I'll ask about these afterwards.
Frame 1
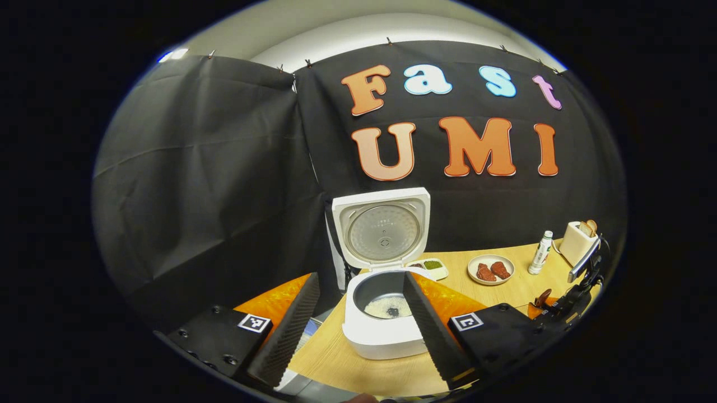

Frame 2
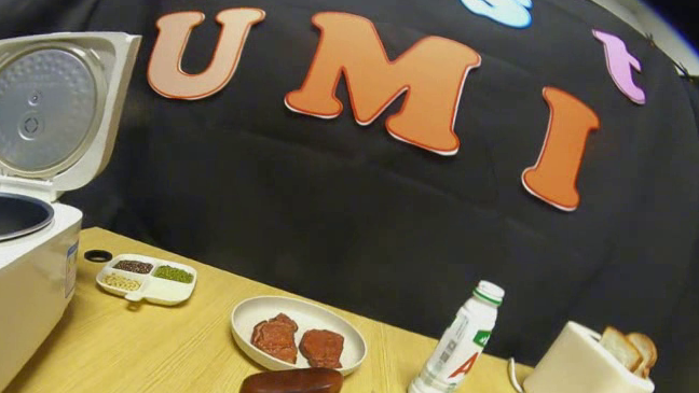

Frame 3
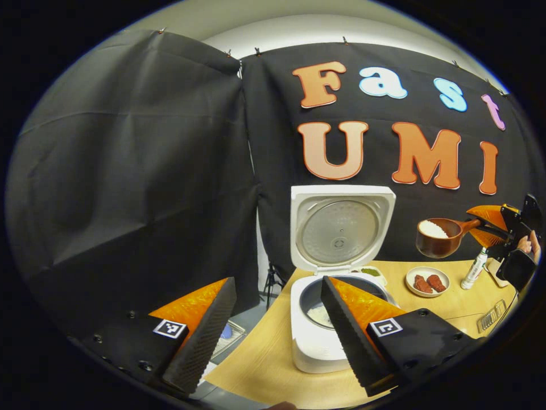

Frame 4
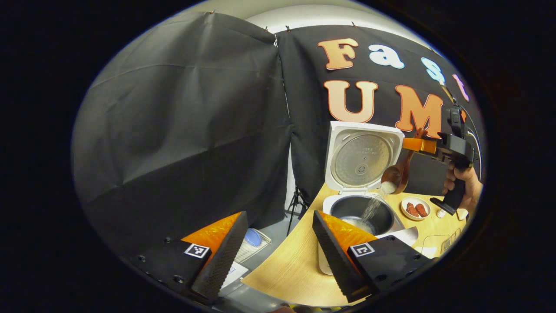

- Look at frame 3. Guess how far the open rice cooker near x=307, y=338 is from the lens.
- Maybe 8.9 inches.
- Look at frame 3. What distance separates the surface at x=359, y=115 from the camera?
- Close to 25.8 inches.
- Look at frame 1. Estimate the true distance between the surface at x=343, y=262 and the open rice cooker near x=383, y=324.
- It's about 36.7 inches.
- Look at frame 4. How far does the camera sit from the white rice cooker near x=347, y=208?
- 15.9 inches, roughly.
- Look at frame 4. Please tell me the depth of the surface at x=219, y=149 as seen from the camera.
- The surface at x=219, y=149 sits about 21.5 inches away.
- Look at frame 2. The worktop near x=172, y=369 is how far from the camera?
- Roughly 11.9 inches.
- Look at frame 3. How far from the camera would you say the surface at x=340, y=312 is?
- Looks like 3.5 inches.
